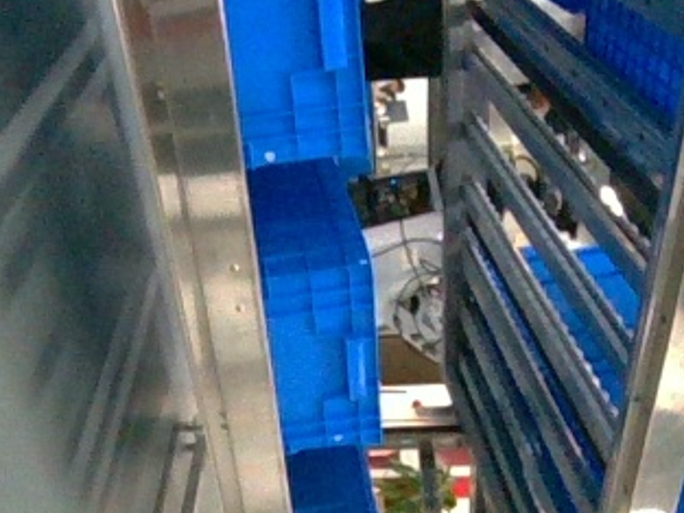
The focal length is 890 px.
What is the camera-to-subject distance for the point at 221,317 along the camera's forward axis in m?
1.05

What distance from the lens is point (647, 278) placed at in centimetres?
106.0

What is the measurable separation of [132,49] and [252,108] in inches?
7.07

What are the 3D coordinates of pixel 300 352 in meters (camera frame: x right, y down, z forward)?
(-0.056, 0.130, 1.177)

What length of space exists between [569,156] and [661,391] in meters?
0.46

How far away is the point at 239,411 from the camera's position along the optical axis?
1128mm

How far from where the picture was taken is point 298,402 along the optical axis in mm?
1221

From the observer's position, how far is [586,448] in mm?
1542

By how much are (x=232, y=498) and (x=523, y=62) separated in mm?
933

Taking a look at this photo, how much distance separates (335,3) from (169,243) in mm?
313

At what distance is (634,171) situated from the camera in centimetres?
126.5

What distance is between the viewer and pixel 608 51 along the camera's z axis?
4.305 feet

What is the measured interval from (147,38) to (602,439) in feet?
3.06

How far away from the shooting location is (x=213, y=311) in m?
1.04

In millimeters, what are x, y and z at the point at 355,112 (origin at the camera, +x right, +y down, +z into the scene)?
(13, -161, 1034)

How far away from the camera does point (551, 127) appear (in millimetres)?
1534

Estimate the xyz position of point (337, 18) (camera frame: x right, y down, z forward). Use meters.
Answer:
(-0.007, -0.253, 0.989)
